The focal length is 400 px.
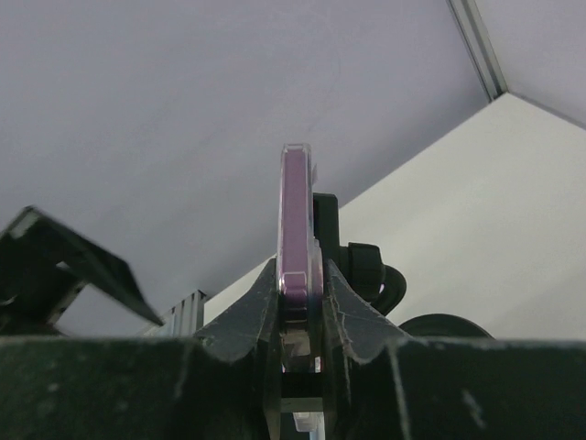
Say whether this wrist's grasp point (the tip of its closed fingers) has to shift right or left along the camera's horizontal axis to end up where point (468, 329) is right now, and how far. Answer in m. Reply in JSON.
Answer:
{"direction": "right", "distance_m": 0.133}

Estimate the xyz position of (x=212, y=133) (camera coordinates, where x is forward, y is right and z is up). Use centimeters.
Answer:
(69.4, -13.9, 15.1)

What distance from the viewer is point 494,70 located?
0.677 metres

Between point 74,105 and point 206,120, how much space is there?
0.668 feet

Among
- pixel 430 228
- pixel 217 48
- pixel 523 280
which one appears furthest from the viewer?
pixel 217 48

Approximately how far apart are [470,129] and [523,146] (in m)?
0.112

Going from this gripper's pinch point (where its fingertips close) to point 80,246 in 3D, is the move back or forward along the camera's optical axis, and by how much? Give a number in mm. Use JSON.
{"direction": "forward", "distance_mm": 152}

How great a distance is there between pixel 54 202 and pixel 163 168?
8.08 inches

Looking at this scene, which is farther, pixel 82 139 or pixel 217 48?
pixel 82 139

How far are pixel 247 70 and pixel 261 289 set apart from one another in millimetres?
598

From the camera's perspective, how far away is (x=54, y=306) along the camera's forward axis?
12.60 inches

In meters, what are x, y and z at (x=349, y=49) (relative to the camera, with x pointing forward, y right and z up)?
(0.648, 0.093, 0.281)

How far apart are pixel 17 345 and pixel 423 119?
2.559 ft

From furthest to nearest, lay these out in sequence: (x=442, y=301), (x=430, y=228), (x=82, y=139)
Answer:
(x=82, y=139), (x=430, y=228), (x=442, y=301)

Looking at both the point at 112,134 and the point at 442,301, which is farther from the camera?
the point at 112,134

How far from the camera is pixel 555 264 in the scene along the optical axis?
1.415 ft

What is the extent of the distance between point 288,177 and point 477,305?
406mm

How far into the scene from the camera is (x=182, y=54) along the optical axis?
2.024 feet

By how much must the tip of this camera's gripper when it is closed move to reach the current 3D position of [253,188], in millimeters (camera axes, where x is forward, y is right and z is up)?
(616, -79, 78)

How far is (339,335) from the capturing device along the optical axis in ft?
0.255

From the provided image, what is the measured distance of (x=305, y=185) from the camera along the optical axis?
0.434ft

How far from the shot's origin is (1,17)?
0.559 meters

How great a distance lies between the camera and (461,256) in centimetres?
51.5

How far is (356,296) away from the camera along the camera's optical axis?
10.3cm

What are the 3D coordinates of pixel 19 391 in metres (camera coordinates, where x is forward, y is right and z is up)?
(0.033, -0.022, -0.014)

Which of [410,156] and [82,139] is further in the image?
[410,156]

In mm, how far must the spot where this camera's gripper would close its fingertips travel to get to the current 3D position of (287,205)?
32
